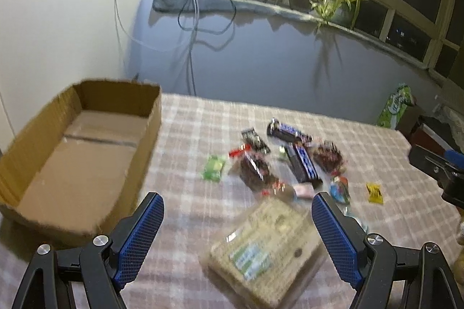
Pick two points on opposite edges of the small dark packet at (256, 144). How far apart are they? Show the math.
Actual size ~ 5.1 cm
Edges: (245, 129), (264, 154)
Size in pixels = sqrt((264 - 245)**2 + (154 - 129)**2) = 31 px
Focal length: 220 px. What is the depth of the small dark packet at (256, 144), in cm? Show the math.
Depth = focal length * actual size / size in pixels = 220 * 5.1 / 31 = 36.2 cm
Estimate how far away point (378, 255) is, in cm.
6.0
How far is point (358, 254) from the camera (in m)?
0.064
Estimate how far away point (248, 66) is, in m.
0.799
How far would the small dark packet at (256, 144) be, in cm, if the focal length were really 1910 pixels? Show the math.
Depth = focal length * actual size / size in pixels = 1910 * 5.1 / 31 = 314.2 cm
